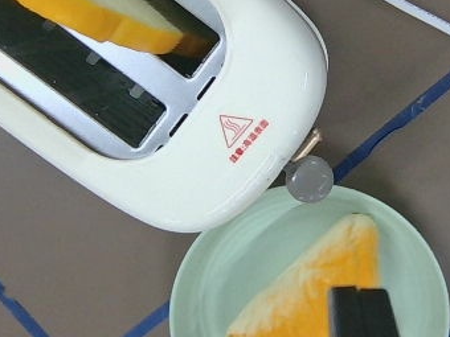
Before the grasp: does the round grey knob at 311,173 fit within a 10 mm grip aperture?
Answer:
No
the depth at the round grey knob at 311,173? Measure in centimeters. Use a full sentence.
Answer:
The camera sees the round grey knob at 311,173 at a depth of 30.3 cm.
